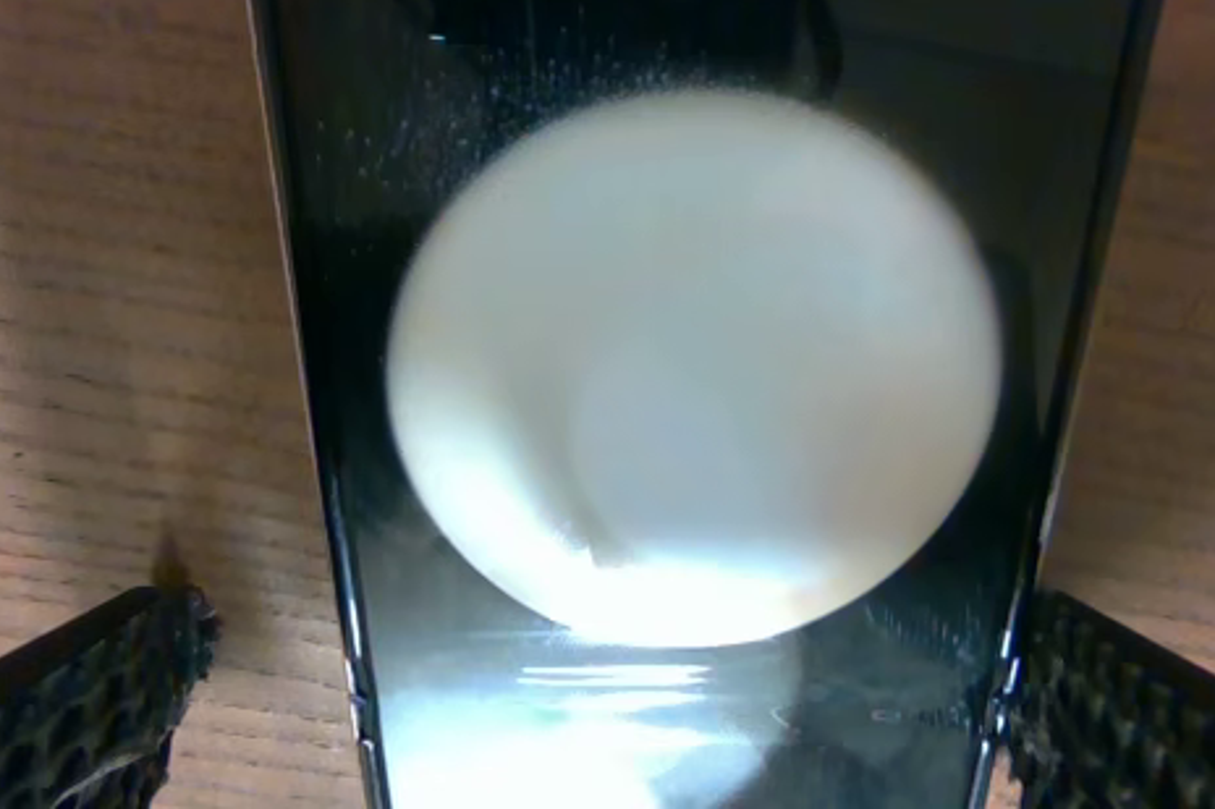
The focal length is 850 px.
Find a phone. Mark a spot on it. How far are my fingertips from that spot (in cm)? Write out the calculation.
Where the fingertips would meet: at (590, 639), depth ≈ 9.5 cm
Phone: at (697, 394), depth ≈ 8.0 cm
Forward = object depth - fingertip depth = 8.0 - 9.5 = -1.5 cm
Right of the fingertips ≈ 1.0 cm
Down from the fingertips ≈ -2.9 cm
Distance = √(forward² + right² + down²) = √((-1.5)² + 1.0² + (-2.9)²) = 3.4 cm
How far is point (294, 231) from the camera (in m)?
0.078
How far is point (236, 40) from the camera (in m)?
0.074
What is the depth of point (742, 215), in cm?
7.5
